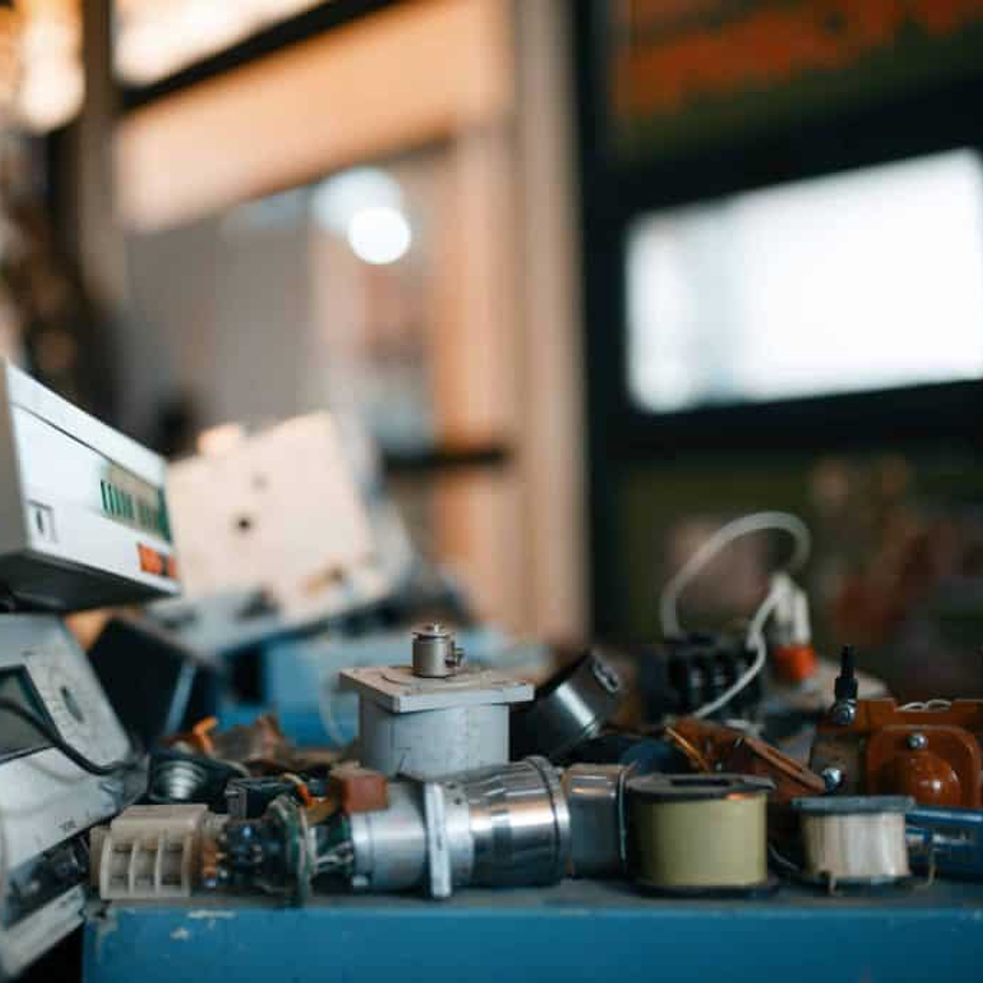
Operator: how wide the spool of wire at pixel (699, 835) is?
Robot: 4.9 cm
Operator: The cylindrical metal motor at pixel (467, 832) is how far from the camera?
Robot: 47.4 cm
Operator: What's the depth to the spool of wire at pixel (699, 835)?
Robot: 46.7 cm
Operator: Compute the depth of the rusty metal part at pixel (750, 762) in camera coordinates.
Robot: 52.6 cm
